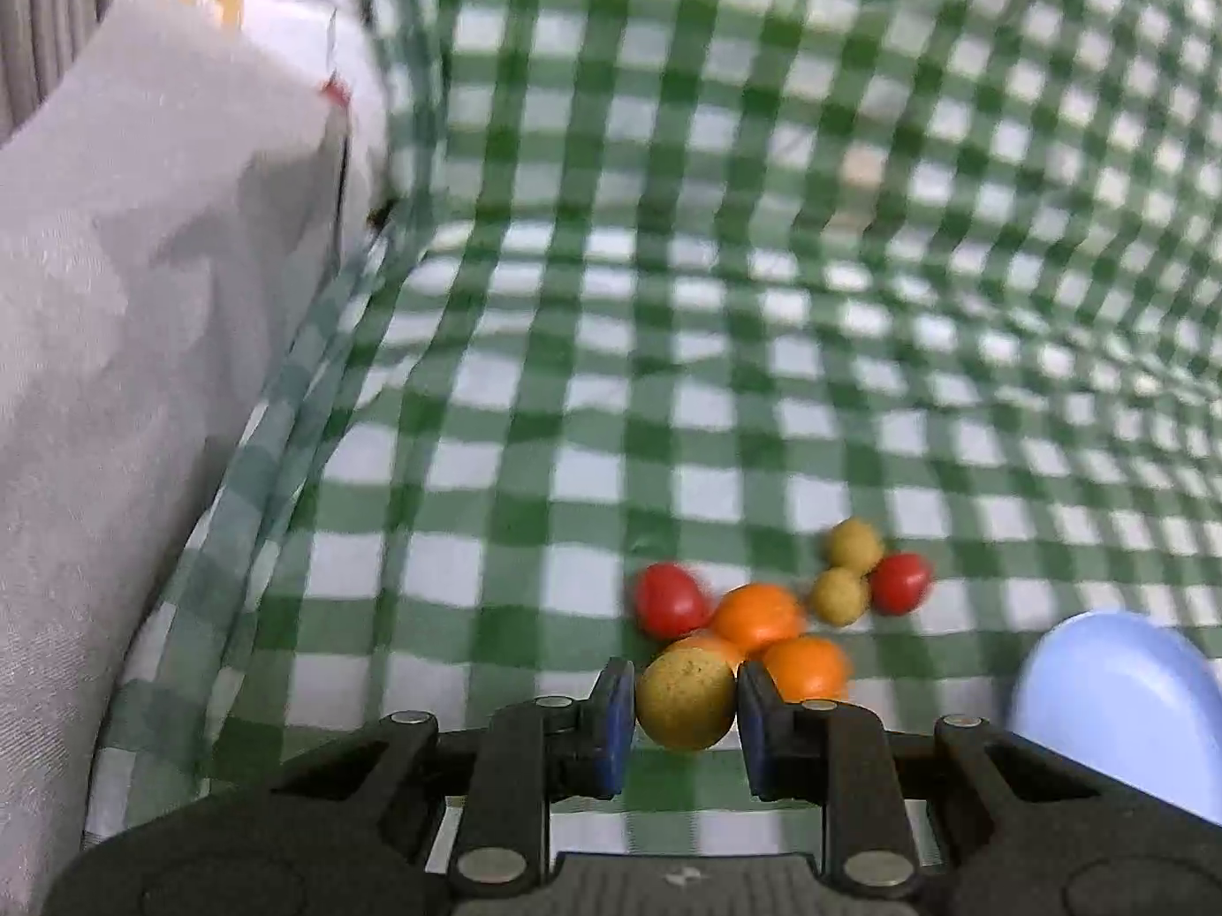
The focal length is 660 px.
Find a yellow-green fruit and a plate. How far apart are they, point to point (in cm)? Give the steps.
Yellow-green fruit: at (685, 701), depth ≈ 13.5 cm
Plate: at (1140, 711), depth ≈ 29.2 cm
Gap across the image ≈ 26.2 cm
Depth gap = 29.2 - 13.5 = 15.7 cm
Straight-line distance = sqrt(gap across the image^2 + depth gap^2) = sqrt(26.2^2 + 15.7^2) = 30.5 cm
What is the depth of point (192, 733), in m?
0.175
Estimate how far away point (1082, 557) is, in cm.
35.8
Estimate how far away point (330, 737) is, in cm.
20.9
